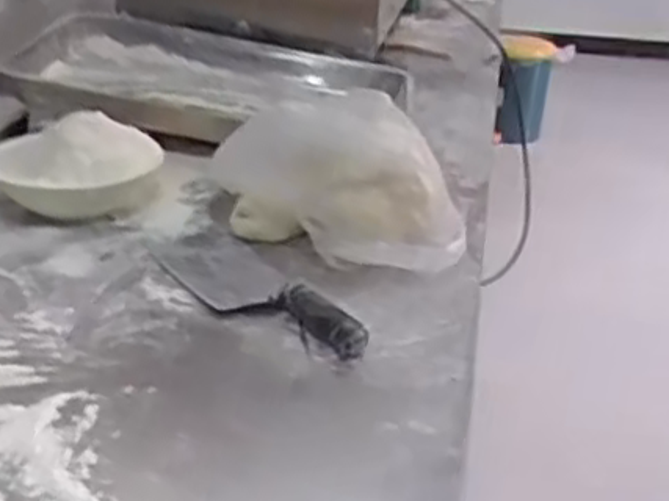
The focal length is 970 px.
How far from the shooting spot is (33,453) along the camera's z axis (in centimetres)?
60.3

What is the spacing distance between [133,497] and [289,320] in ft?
0.695

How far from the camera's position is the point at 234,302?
77.0 cm

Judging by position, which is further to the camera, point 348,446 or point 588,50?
point 588,50

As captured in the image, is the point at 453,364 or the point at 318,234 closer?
the point at 453,364

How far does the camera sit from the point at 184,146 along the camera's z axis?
101.0 centimetres

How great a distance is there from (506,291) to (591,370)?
269mm

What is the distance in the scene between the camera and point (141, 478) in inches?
23.15

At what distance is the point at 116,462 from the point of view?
597 mm

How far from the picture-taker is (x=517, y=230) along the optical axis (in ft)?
5.634

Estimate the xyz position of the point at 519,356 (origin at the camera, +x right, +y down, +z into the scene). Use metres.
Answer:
(0.330, 0.188, 1.736)

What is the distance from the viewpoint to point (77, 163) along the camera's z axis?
887mm

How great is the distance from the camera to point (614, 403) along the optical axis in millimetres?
1855

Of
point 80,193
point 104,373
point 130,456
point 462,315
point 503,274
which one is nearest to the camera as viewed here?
point 130,456

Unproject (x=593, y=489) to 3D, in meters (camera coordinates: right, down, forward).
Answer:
(0.494, 0.456, 1.864)

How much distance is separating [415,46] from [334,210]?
558 millimetres

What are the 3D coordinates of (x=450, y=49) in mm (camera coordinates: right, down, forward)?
(157, -273, 1317)

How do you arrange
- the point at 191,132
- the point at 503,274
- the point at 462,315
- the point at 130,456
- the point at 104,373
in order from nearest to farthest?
the point at 130,456
the point at 104,373
the point at 462,315
the point at 191,132
the point at 503,274

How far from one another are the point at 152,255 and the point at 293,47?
0.434m

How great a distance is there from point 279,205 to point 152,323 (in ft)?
0.522

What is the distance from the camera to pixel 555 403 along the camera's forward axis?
5.931ft

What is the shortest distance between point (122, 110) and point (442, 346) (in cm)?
43.6

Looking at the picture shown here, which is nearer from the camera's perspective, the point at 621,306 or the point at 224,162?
the point at 224,162
